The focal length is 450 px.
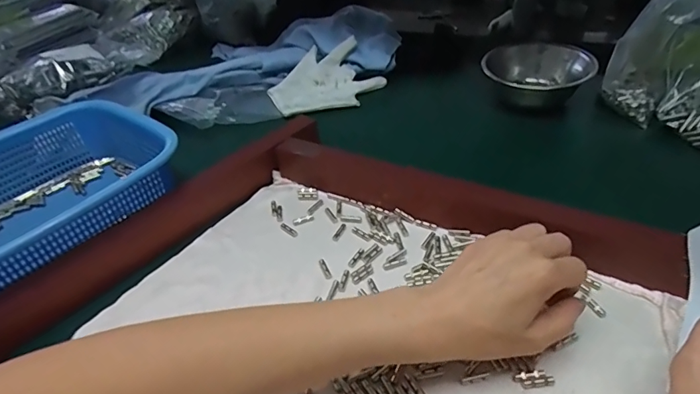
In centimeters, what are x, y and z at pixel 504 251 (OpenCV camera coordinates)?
(9.9, 3.5, 28.7)

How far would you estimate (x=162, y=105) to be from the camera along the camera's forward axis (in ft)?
2.018

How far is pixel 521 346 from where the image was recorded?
0.270 meters

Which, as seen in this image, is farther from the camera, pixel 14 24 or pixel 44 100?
pixel 14 24

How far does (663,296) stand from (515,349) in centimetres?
14.2

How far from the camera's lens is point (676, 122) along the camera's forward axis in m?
0.474

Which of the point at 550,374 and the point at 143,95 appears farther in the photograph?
the point at 143,95

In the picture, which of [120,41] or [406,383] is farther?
[120,41]

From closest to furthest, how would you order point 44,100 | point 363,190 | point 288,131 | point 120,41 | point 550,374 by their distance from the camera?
point 550,374 < point 363,190 < point 288,131 < point 44,100 < point 120,41

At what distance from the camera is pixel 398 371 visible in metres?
0.301

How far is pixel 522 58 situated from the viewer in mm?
573

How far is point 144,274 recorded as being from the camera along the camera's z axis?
39.5cm

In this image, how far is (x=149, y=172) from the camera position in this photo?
16.05 inches

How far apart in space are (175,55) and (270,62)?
252 millimetres

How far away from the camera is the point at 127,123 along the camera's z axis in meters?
0.516

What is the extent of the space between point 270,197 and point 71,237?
7.00 inches

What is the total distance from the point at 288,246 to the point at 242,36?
0.532 meters

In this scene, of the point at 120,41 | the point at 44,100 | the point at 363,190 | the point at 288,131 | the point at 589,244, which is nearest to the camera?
the point at 589,244

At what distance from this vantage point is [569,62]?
54.6 centimetres

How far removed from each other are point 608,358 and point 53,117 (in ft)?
1.888

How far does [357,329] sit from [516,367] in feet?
0.407

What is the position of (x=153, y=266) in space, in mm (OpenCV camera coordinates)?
(-176, 62, 400)

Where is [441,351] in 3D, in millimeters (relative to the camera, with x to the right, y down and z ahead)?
(53, 91, 262)
